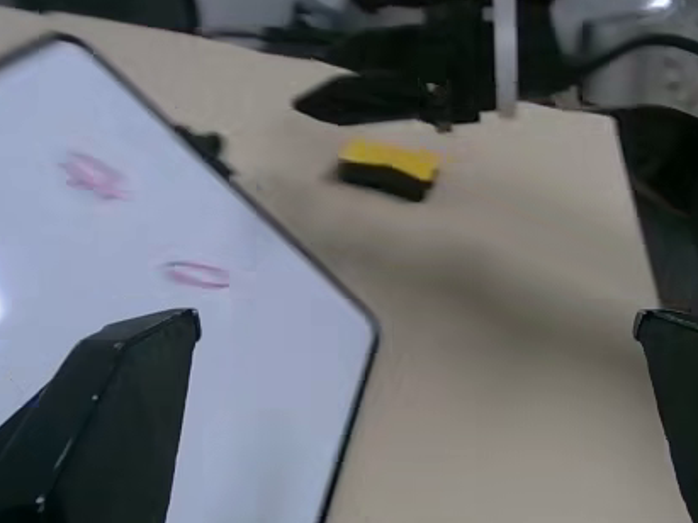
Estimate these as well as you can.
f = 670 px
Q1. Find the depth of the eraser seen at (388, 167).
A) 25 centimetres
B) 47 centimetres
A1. B) 47 centimetres

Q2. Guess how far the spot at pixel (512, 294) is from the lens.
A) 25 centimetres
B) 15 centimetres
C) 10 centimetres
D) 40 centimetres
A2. D) 40 centimetres

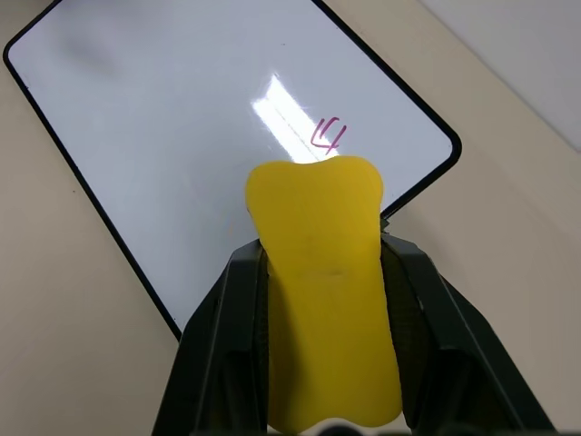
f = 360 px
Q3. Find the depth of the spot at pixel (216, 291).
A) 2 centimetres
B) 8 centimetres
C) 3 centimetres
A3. B) 8 centimetres

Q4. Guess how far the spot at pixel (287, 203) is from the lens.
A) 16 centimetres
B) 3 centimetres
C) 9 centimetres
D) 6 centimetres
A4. C) 9 centimetres

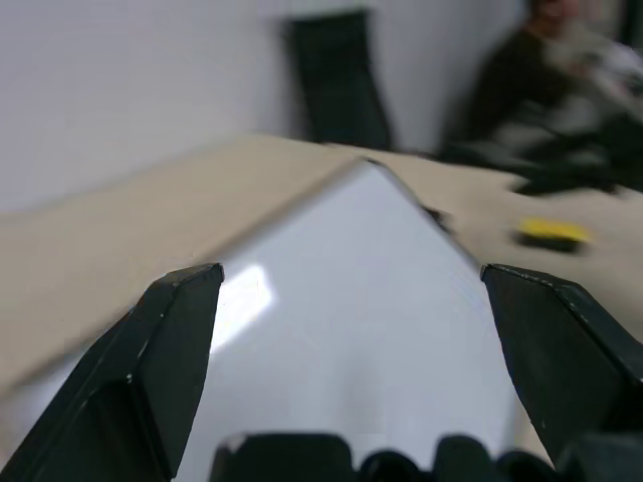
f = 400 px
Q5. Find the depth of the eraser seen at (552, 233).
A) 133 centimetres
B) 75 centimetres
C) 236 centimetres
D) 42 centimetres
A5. D) 42 centimetres

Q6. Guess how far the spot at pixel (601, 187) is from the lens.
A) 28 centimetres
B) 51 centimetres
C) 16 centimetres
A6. A) 28 centimetres

